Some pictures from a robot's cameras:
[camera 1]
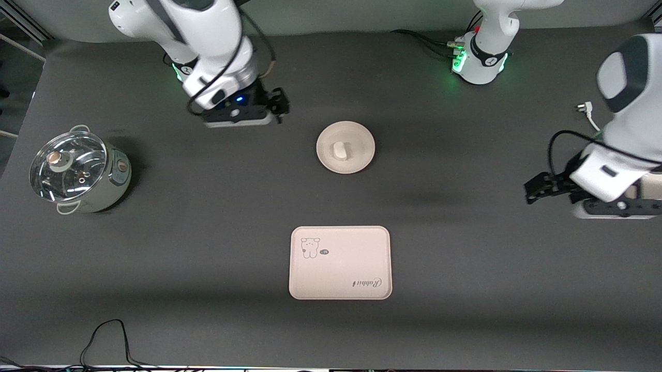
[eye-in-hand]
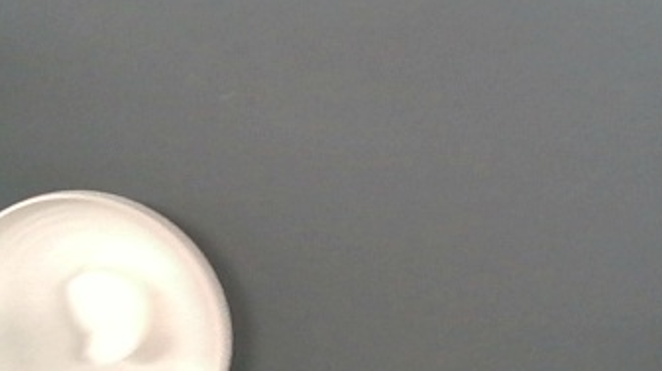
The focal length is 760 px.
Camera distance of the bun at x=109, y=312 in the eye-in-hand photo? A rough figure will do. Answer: approximately 53 centimeters
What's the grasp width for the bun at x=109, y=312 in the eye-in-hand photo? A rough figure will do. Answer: approximately 6 centimeters
